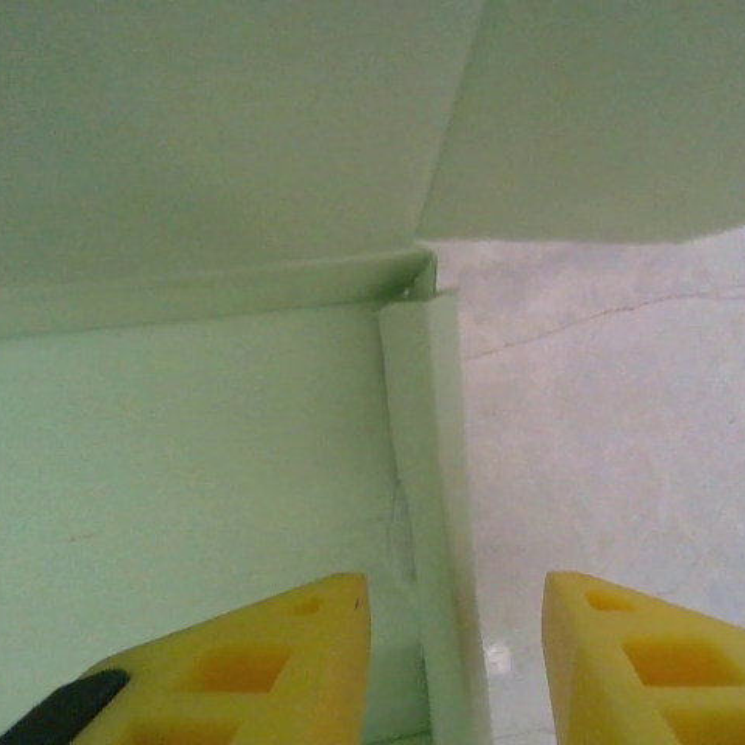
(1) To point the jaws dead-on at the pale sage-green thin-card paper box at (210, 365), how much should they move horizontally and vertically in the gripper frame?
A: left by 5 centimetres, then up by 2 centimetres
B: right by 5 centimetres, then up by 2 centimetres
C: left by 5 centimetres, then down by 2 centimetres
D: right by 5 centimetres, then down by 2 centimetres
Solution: A
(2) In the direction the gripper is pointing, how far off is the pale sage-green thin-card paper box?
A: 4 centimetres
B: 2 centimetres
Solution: A
